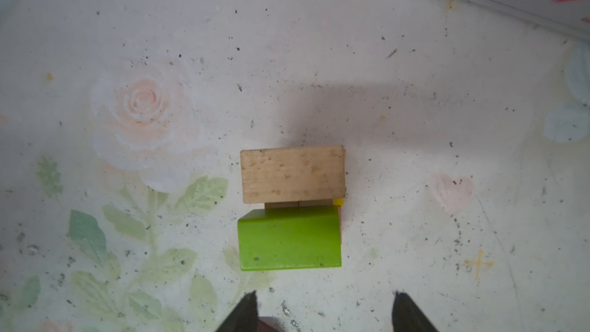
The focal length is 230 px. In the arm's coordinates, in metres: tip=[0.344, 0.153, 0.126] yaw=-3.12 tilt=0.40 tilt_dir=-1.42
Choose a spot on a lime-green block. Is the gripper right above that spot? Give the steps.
Lime-green block: at (287, 237)
Where the gripper would land: (327, 260)
Error right in the picture ≈ -0.023 m
Error up in the picture ≈ 0.012 m
Picture right, in the arm's axes = (cos(yaw), sin(yaw)) = (cos(-3.12), sin(-3.12)) = (-1.000, -0.022)
Picture up, in the arm's axes = (-sin(yaw), cos(yaw)) = (0.022, -1.000)
Move = error right × picture right + error up × picture up = -0.023 × (-1.000, -0.022) + 0.012 × (0.022, -1.000) = (0.023, -0.011) m
Target = tip + move = (0.344, 0.153) + (0.023, -0.011) = (0.367, 0.142) m
Length of the move = √(0.023² + (-0.011)²) = 0.025 m
Lined up (within 0.02 m)? 0.025 ≥ 0.02, so no
